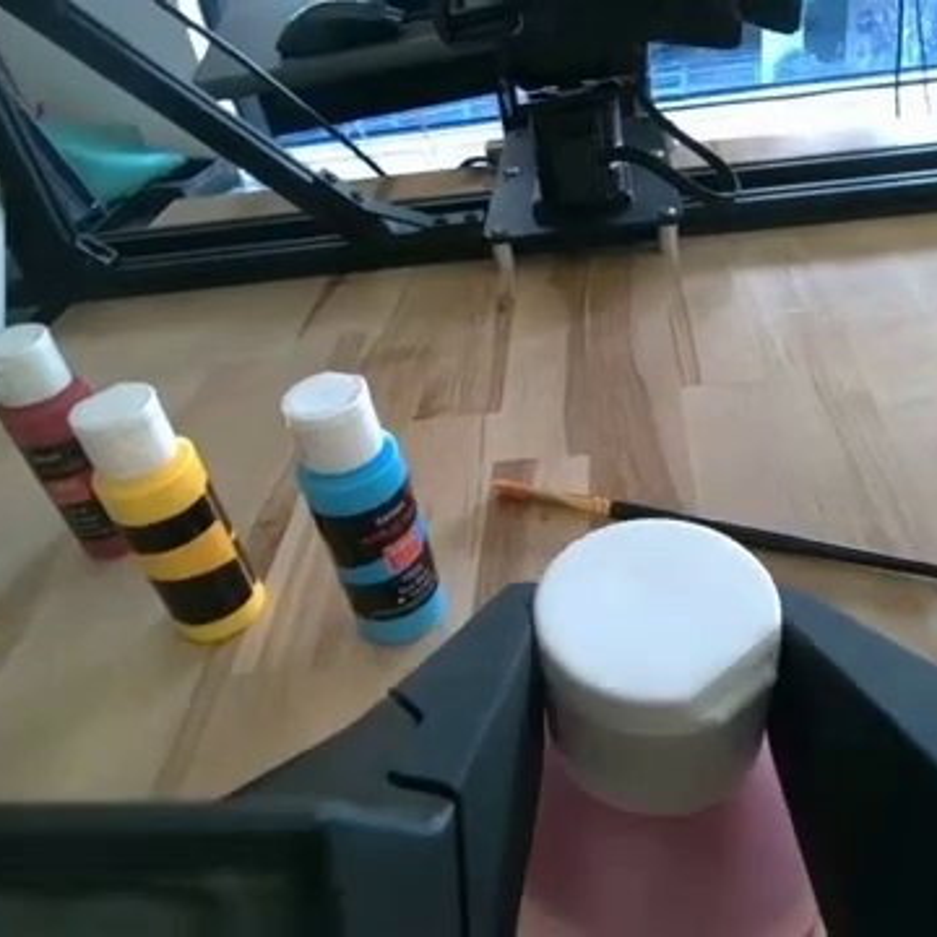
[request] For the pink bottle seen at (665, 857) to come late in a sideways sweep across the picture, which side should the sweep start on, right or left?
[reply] left
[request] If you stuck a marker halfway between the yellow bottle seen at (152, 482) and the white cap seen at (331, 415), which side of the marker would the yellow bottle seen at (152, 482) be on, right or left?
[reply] left
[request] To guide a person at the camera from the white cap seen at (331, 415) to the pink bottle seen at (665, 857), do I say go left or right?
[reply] right
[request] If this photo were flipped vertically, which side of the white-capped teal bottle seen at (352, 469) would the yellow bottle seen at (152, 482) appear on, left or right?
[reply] left
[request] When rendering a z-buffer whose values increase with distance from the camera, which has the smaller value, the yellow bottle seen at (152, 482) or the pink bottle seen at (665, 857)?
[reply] the pink bottle
